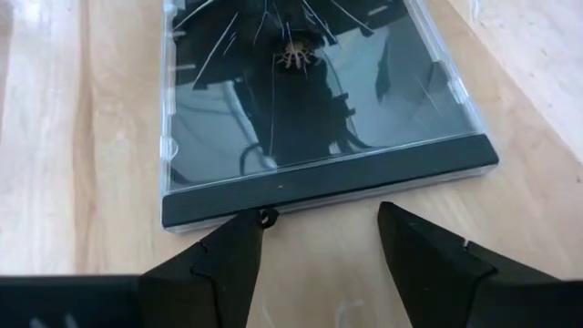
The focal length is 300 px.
Give me the range from the camera to point (196, 214). Measure in m.
Answer: roughly 0.107 m
Which is at less depth: point (554, 88) or point (422, 298)?
Answer: point (422, 298)
Taking depth into account, what's the distance between point (117, 206) and point (366, 56)? Measure in m.
Answer: roughly 0.128 m
Measure the straight-line distance from point (422, 298) to point (107, 264). Measure in m.
Answer: roughly 0.111 m
From the camera, how far is point (107, 264)? Measure in m.
Answer: roughly 0.113 m
Looking at this photo, what's the depth of point (248, 270)? Measure in m.
Answer: roughly 0.084 m
Report the depth value at point (366, 56). Measure in m.
Answer: roughly 0.138 m
point (117, 206) further than 0.1 m from cam
Write 1 for yes and 0 for no.
Answer: 1
